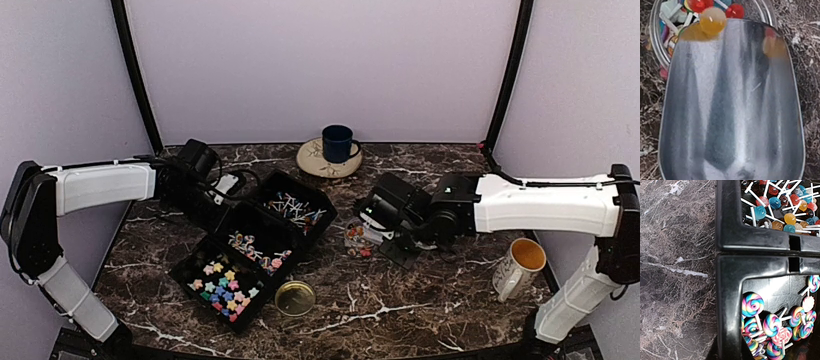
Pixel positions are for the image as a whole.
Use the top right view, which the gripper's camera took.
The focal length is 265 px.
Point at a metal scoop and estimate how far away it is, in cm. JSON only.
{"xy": [732, 124], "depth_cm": 11.7}
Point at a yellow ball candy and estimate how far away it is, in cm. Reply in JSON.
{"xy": [713, 22], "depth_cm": 12.9}
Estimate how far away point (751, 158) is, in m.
0.112
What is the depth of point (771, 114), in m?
0.118
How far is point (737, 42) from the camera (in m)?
0.129
